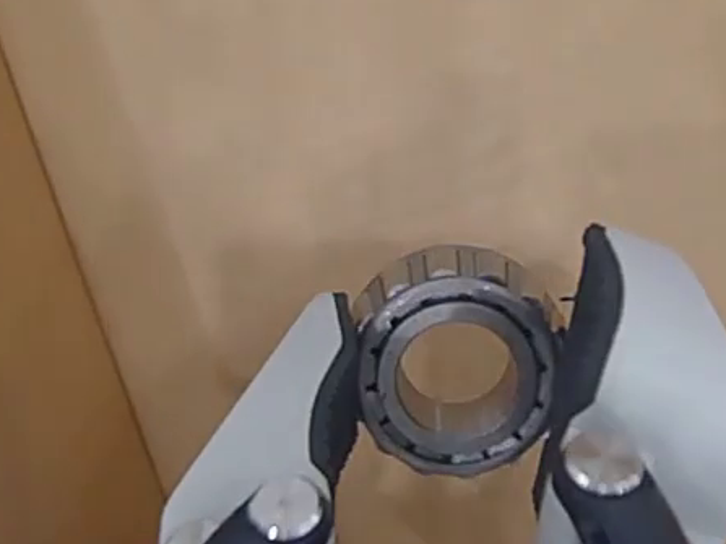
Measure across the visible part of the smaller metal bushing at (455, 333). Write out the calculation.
Physical span ≈ 3.7 cm
Edges: (455, 246), (455, 474)
Span in the image = 474 − 246 = 228 px
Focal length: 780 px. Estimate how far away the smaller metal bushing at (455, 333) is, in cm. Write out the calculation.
Distance = focal length × physical span ÷ span in the image = 780 × 3.7 ÷ 228 = 12.7 cm
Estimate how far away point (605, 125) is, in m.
0.162
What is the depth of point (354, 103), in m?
0.166
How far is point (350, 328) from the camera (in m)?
0.118
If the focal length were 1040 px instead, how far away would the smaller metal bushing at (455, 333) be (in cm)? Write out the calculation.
Distance = focal length × physical span ÷ span in the image = 1040 × 3.7 ÷ 228 = 16.9 cm
